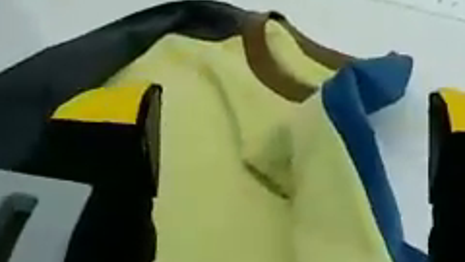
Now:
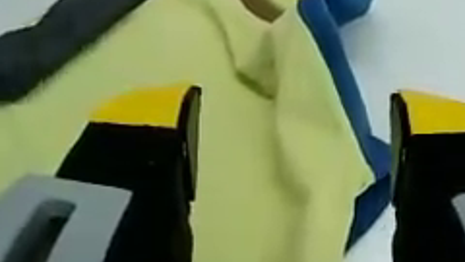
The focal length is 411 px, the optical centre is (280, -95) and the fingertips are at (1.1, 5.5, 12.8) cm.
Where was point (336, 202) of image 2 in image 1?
out of view
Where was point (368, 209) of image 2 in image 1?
out of view
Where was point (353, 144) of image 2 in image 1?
out of view
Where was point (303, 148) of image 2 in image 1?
out of view
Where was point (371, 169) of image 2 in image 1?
out of view
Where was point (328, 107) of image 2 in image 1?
[357, 219]
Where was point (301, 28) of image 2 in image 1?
[325, 118]
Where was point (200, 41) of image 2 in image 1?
[201, 114]
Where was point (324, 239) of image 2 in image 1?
out of view
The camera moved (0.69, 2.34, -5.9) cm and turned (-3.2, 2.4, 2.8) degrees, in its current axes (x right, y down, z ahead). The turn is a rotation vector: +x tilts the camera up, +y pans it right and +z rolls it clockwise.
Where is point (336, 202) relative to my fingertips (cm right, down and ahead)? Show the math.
Match in image 1: out of view, so can't triangulate
Estimated depth ≈ 17.2 cm
Right of the camera ≈ 2.9 cm
Down from the camera ≈ 15.5 cm
Offset = (right, down, depth) - fingertips = (2.9, 15.5, 17.2) - (1.1, 5.5, 12.8) = (1.8, 10.0, 4.4) cm
If I closed now, would that point be between the fingertips? no
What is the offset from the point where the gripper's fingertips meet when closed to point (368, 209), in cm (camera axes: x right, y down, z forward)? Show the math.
Match in image 1: out of view, so can't triangulate
Estimated depth ≈ 17.1 cm
Right of the camera ≈ 4.6 cm
Down from the camera ≈ 16.2 cm
Offset = (right, down, depth) - fingertips = (4.6, 16.2, 17.1) - (1.1, 5.5, 12.8) = (3.5, 10.7, 4.3) cm
If I closed now, would that point be between the fingertips? no
